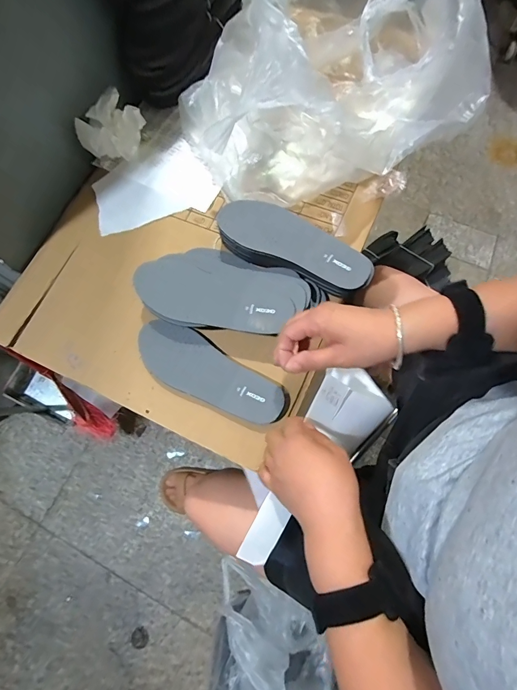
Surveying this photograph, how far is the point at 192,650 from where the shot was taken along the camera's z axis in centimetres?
84.1

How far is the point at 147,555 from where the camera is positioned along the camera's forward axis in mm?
908

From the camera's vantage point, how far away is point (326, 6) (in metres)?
0.616

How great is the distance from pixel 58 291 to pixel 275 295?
306mm

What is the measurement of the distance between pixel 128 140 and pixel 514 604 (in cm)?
64.0

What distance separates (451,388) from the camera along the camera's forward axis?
391 mm

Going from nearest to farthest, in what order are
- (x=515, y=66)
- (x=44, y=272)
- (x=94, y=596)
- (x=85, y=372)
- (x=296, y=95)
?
(x=296, y=95)
(x=85, y=372)
(x=44, y=272)
(x=94, y=596)
(x=515, y=66)

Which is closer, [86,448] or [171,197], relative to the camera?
[171,197]

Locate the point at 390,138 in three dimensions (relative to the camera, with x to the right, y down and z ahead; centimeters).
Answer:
(17.8, -27.7, 47.4)

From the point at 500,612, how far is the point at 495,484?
0.216 feet

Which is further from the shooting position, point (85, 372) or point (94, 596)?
point (94, 596)

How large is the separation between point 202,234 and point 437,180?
110.5 cm

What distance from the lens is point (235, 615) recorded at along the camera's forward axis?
0.674 metres

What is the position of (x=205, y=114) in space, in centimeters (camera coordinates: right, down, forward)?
(-7.3, -32.0, 49.0)

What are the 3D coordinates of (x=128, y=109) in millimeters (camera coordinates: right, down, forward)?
(-190, -345, 516)

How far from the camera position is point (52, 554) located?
914 millimetres

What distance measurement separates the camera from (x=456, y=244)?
45.17 inches

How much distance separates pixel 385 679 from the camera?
0.770 ft

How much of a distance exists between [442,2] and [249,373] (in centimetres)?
56.3

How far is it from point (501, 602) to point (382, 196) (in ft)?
1.545

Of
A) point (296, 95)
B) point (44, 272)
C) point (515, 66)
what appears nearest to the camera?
point (296, 95)

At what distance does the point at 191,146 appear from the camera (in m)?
0.557

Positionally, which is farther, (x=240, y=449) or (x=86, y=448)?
(x=86, y=448)
